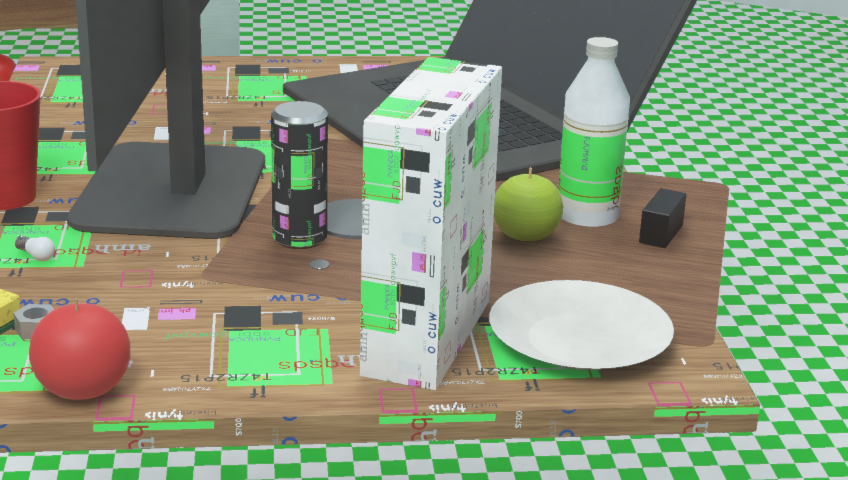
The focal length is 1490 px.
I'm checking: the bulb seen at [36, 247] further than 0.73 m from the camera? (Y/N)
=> Y
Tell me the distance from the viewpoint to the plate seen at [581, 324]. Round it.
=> I'd estimate 1.3 m.
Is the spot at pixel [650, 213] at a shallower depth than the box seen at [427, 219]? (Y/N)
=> N
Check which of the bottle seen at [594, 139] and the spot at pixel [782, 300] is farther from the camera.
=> It would be the spot at pixel [782, 300].
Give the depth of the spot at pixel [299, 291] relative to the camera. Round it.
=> Looks like 1.3 m.
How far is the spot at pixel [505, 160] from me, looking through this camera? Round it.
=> It's roughly 1.6 m from the lens.
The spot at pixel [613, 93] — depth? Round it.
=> That's 1.4 m.
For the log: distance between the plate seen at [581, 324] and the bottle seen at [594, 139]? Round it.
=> roughly 0.2 m
